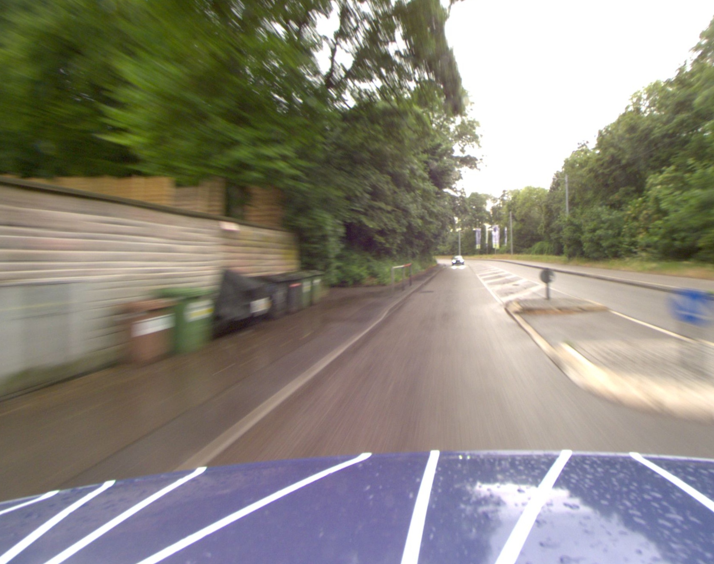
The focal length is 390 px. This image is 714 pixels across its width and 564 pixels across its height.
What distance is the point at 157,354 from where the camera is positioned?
6.58 m

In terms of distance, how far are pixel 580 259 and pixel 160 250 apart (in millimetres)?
34160

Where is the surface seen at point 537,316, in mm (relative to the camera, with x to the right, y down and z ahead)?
(4497, 864, 8987)

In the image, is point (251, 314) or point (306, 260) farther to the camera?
point (306, 260)

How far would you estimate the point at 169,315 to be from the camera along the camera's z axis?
6.81 m

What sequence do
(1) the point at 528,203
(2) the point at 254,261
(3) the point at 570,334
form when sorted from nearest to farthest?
(3) the point at 570,334, (2) the point at 254,261, (1) the point at 528,203

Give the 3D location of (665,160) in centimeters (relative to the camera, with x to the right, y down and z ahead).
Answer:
(2142, -839, 2288)

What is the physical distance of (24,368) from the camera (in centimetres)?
531

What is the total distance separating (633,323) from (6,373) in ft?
34.5

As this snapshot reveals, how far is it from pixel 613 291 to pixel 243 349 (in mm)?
14285

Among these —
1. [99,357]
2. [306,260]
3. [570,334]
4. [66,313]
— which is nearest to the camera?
[66,313]

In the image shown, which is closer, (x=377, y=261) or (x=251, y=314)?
(x=251, y=314)

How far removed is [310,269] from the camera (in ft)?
45.6

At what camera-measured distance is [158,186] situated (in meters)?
16.4

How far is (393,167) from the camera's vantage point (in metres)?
21.5

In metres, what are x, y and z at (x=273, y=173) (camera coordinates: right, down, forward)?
(-1.80, -2.53, 9.43)

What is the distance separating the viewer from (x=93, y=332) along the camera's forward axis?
6.16 m

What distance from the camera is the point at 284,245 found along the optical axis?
38.5 feet

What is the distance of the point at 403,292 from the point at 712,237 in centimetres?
1424

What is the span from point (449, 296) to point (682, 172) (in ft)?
67.7

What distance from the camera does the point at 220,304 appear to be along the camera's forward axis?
785 cm

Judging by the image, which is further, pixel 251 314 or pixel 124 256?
pixel 251 314

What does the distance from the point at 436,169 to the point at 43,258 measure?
96.1ft
